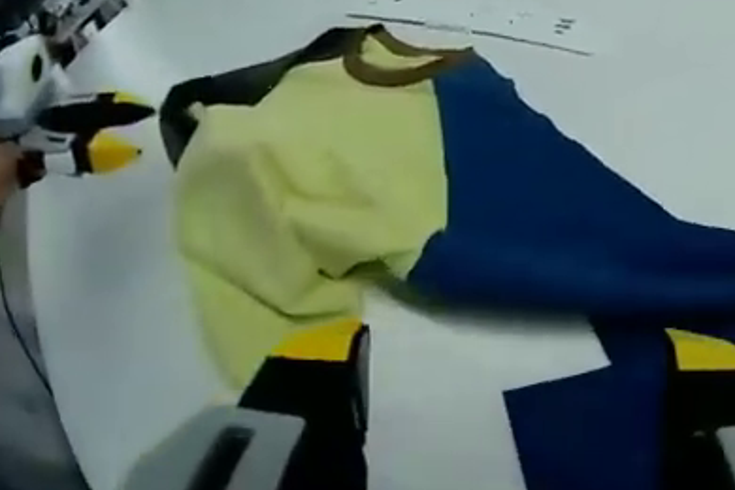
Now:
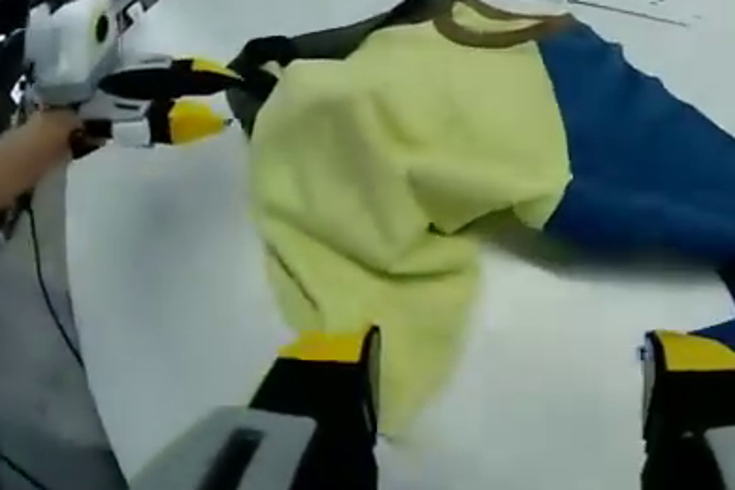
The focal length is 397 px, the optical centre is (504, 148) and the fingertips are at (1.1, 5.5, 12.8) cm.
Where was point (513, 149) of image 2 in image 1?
[394, 196]
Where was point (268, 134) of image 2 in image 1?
[187, 176]
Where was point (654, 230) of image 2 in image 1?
[521, 280]
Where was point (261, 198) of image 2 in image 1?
[181, 238]
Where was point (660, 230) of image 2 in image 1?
[527, 280]
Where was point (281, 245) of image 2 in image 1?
[198, 285]
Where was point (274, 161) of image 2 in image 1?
[191, 203]
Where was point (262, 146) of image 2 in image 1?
[183, 186]
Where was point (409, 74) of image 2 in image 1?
[314, 115]
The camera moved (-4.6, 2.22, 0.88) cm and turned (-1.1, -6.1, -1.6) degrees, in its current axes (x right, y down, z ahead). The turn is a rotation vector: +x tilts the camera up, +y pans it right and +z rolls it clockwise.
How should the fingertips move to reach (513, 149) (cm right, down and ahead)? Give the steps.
In image 1: (394, 196)
Lens distortion: small
Corrected for the turn = (394, 196) rotated by (1.1, 6.1, 1.6) degrees = (437, 185)
Disparity in x = 437 − 513 = -76 px
Pixels from centre = 437 − 504 = -67 px
Depth = (focal length × move right − pixels from centre × move ahead) / disparity = (397 × (-4.6) − (-67) × 0.88) / (-76) = (-1826.2 − (-58.96)) / (-76) = -1767.24 / (-76) = 23.3 cm
Right of the camera = (x − centre x) × depth / focal length = (513 − 504) × 23.3 / 397 = 0.5 cm
Down from the camera = (y − centre y) × depth / focal length = (149 − 148) × 23.3 / 397 = 0.1 cm
From the fingertips = (right, down, depth) − fingertips = (0.5, 0.1, 23.3) − (1.1, 5.5, 12.8) = (-0.6, -5.4, 10.5) cm
Between the fingers? no
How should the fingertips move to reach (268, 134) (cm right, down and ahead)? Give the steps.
In image 1: (187, 176)
Lens distortion: too large to triangulate
Estimated depth ≈ 22.2 cm
Right of the camera ≈ -15.1 cm
Down from the camera ≈ -0.9 cm
From the fingertips = (right, down, depth) − fingertips = (-15.1, -0.9, 22.2) − (1.1, 5.5, 12.8) = (-16.2, -6.4, 9.4) cm
Between the fingers? no
